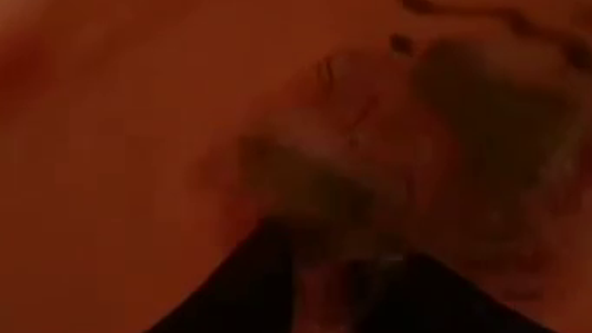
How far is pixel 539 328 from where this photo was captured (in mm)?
67

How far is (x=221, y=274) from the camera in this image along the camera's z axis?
0.08 metres

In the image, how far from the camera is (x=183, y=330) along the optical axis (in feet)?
0.21

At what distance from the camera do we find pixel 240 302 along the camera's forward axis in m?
0.07

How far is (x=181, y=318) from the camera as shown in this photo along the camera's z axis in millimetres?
67

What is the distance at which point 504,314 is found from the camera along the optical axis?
7.0 centimetres

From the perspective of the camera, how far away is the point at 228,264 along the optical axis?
85mm

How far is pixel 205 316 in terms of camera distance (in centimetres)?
6.7

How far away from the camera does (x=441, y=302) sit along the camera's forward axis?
7.4 cm
